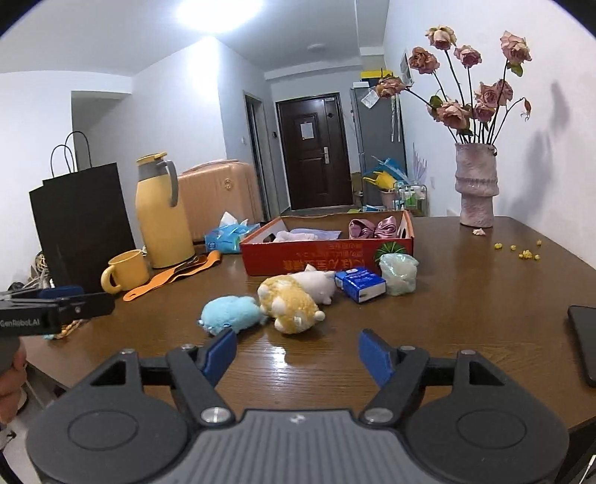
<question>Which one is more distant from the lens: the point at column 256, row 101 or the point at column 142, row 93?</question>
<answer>point at column 256, row 101</answer>
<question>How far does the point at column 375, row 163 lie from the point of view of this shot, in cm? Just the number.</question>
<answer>295</answer>
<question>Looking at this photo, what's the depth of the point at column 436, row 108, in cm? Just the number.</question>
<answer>55</answer>
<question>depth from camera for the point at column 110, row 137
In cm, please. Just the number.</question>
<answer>294</answer>
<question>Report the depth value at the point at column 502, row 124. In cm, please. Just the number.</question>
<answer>67</answer>
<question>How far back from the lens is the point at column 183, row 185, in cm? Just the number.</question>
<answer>79</answer>
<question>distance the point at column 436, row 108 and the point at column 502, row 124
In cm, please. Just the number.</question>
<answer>38</answer>
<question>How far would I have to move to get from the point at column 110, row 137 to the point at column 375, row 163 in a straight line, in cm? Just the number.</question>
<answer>362</answer>
